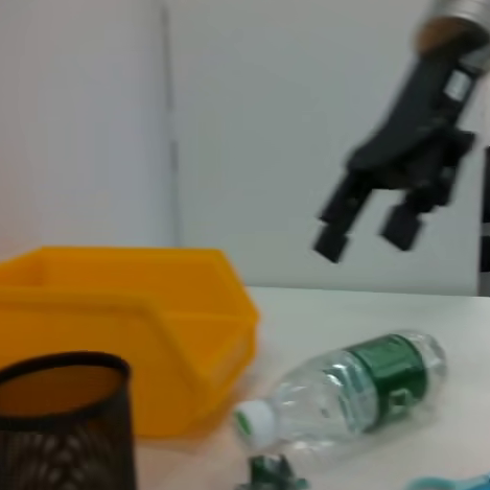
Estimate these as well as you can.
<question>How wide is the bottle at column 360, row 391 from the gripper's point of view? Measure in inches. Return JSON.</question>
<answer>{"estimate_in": 2.7}</answer>
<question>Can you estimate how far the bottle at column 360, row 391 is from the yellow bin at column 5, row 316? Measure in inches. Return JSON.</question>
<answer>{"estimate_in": 10.5}</answer>
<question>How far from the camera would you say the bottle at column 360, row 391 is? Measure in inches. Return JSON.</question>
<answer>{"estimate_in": 17.5}</answer>
